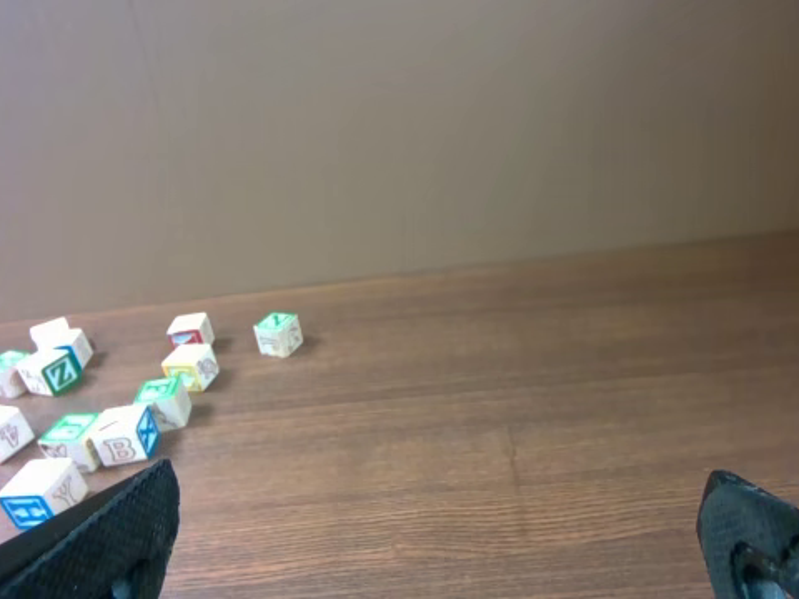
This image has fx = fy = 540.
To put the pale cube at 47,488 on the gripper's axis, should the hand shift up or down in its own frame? down
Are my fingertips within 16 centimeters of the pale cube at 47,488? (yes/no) no
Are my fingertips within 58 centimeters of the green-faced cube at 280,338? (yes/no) yes
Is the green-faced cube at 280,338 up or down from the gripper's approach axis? down
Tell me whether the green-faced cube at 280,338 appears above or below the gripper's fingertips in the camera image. above
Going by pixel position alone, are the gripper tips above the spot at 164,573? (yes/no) yes
